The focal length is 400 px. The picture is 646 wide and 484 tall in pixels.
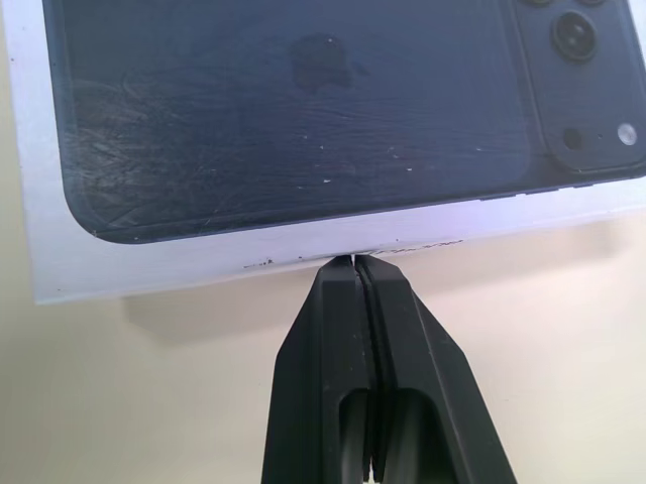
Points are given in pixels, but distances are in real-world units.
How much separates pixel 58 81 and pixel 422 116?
86 mm

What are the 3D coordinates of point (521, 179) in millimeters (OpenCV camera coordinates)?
(56, -17, 109)

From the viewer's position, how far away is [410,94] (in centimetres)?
10.3

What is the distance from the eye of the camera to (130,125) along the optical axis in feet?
0.294

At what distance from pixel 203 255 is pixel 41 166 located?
0.039 meters

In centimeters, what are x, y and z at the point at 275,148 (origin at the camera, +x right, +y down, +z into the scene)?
(-1.0, -2.2, 9.5)

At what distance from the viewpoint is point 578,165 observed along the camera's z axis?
114 mm

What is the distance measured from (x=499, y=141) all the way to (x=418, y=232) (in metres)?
0.036

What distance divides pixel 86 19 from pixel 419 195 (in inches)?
3.50

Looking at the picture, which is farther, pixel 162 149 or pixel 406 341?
pixel 162 149

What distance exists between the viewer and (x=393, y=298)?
7.4 cm

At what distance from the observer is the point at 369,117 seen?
3.96 inches

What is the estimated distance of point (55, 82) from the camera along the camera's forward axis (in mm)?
87

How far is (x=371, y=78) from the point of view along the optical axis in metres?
0.101

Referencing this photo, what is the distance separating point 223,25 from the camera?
0.097m

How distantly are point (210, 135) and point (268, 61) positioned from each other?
2.4 cm

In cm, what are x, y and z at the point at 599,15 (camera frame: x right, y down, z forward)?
(8.4, -6.8, 11.8)

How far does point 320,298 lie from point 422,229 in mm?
39

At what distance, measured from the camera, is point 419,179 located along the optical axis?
0.102 meters

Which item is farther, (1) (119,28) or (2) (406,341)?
(1) (119,28)
